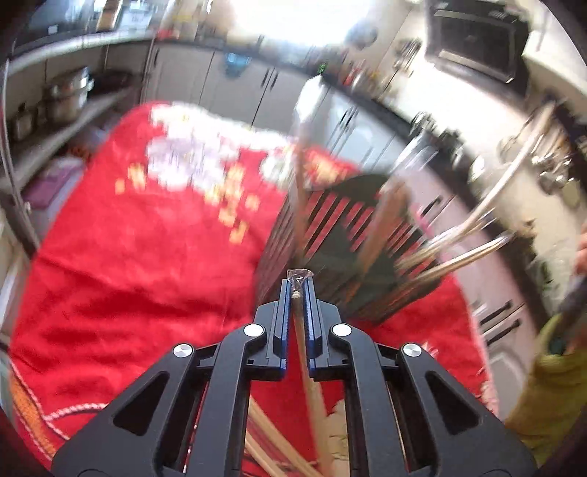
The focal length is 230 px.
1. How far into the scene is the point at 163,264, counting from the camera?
About 206 mm from the camera.
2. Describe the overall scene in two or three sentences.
A gripper reaches over a table in a kitchen, where a dark slotted container and several long, thin utensils sit on a flowered cloth. Cabinets and a cluttered counter run along the background, with pots on a shelf at the left. Part of a person's sleeve shows at the right edge.
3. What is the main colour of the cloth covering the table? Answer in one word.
Red
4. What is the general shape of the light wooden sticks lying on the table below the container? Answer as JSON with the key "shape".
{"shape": "long and thin"}
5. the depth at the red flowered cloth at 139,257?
The red flowered cloth at 139,257 sits about 197 mm away.
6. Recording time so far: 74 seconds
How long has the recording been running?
The recording has been running for 74 seconds.
